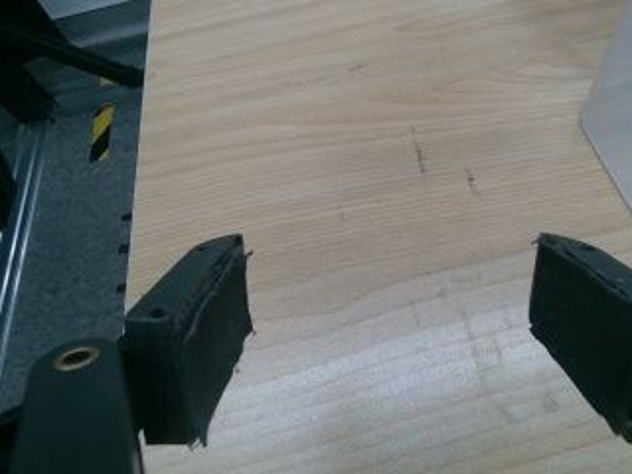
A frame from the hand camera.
[request] Depth check: which is nearer the camera, the spot at <315, 72> or the spot at <603, 62>?
1. the spot at <315, 72> 2. the spot at <603, 62>
[reply] 2.
[request] Is the distance from the camera to the spot at <285, 103> smaller than the distance from the camera to the spot at <526, 237>?
1. No 2. Yes
[reply] 1.
[request] How far would I have to move to get from the spot at <315, 72> to the spot at <603, 62> in a straight line?
1. 10 cm 2. 23 cm 3. 35 cm 4. 15 cm
[reply] 4.
[request] Need to know the nearer one: the spot at <164, 346> or the spot at <56, 200>.
1. the spot at <56, 200> 2. the spot at <164, 346>
[reply] 2.
